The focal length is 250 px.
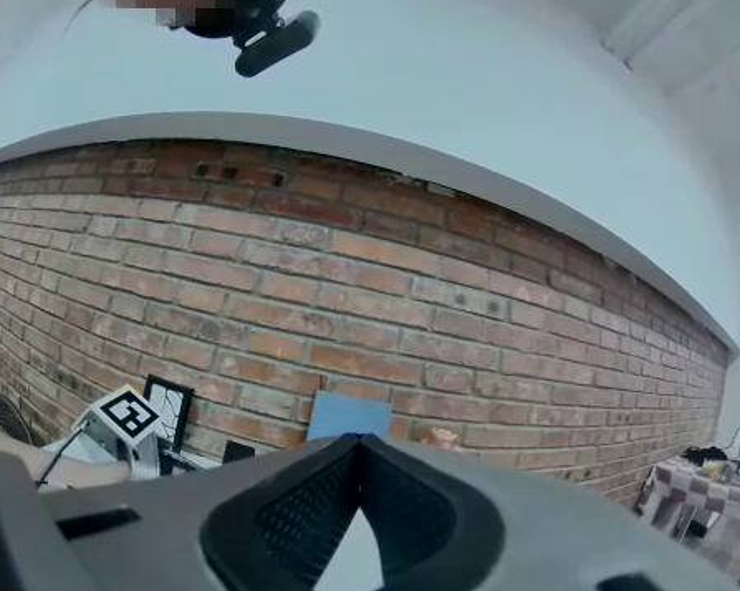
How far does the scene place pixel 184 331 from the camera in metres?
0.438

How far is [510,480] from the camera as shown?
62mm

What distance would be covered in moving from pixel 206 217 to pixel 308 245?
0.245m

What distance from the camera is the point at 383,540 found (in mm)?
78

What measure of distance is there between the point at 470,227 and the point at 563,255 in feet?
0.962

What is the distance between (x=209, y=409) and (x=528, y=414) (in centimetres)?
71.9

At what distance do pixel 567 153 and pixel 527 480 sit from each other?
709 millimetres

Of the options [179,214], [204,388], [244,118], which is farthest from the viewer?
[179,214]

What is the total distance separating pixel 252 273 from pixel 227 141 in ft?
1.159

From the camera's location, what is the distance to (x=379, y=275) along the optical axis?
512 mm

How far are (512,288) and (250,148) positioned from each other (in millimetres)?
698

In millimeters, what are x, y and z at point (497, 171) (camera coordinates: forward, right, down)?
(426, 242, -237)

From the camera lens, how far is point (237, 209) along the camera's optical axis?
49.2 cm

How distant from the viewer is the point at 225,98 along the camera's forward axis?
14.87 inches

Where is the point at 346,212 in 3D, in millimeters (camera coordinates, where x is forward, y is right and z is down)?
(523, -49, -178)

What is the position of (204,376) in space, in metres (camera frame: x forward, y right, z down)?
(0.430, -0.335, 0.161)

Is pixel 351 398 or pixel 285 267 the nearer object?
pixel 351 398

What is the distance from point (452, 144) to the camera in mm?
420

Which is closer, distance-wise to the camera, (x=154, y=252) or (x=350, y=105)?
(x=350, y=105)

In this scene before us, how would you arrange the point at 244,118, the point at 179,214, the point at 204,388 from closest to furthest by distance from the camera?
the point at 244,118 → the point at 204,388 → the point at 179,214

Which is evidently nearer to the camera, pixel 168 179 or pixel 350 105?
pixel 350 105

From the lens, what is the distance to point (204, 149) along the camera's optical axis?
49.9cm

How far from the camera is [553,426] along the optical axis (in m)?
0.512
